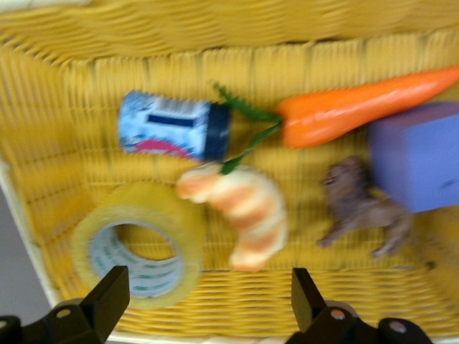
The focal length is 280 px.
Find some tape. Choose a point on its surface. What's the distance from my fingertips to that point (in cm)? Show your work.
Where the fingertips would meet: at (213, 274), depth: about 16.4 cm
Tape: at (147, 204), depth: about 22.5 cm
Forward = object depth - fingertip depth = 22.5 - 16.4 = 6.1 cm
Right of the fingertips: about -5.7 cm
Down from the fingertips: about -3.4 cm
Distance = sqrt(forward^2 + right^2 + down^2) = sqrt(6.1^2 + (-5.7)^2 + (-3.4)^2) = 9.0 cm
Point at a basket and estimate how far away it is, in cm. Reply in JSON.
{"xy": [72, 60], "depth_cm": 22.8}
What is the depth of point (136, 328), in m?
0.253
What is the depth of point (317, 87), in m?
0.223
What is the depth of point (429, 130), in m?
0.174
